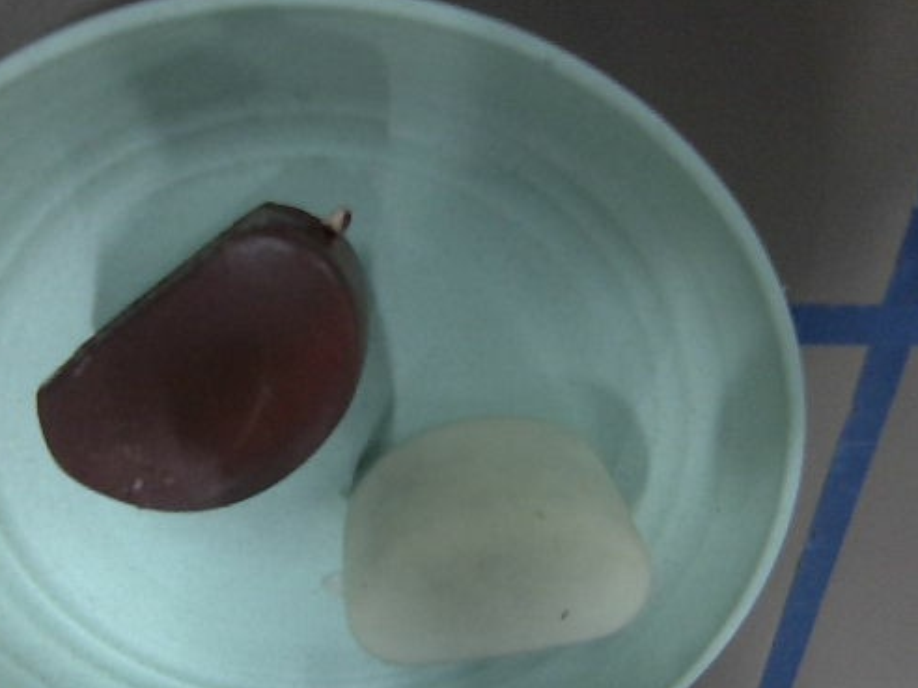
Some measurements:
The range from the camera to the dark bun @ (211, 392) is 14.5 centimeters.
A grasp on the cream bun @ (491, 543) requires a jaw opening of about 5.8 centimeters.
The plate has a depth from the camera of 16.8 centimeters.
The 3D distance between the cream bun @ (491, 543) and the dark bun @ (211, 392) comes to 5.9 centimeters.
